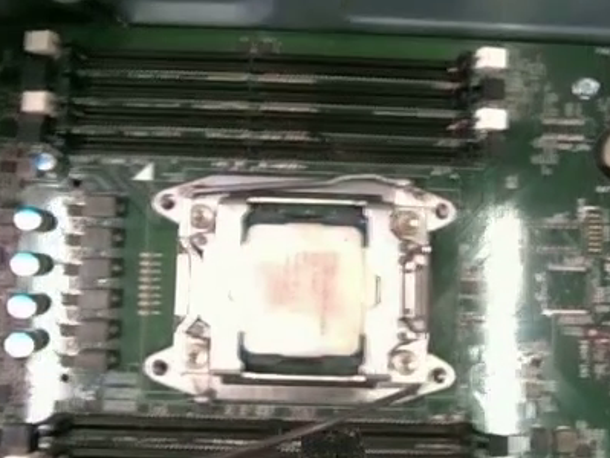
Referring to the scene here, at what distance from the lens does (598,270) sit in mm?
212

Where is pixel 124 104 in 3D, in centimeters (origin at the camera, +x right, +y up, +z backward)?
(-6.2, 4.3, -20.8)

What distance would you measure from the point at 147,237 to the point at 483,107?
0.120 m

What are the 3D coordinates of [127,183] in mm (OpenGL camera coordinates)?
(-61, 15, -207)

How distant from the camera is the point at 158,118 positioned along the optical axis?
8.16 inches

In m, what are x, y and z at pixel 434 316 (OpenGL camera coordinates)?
(0.044, -0.030, -0.208)

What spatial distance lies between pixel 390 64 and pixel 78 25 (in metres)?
0.110

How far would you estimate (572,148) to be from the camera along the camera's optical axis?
0.704 ft

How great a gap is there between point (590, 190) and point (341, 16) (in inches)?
4.19

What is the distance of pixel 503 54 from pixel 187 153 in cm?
11.0

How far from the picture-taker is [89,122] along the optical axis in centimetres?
20.5

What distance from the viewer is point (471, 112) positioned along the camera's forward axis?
0.203 meters

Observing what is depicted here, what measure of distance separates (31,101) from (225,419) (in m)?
0.120

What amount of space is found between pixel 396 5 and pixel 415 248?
0.080 m

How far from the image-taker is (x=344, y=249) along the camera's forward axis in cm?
20.1

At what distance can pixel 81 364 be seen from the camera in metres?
0.197

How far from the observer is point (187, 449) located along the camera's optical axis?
0.656 ft

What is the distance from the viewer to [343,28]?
21.3cm
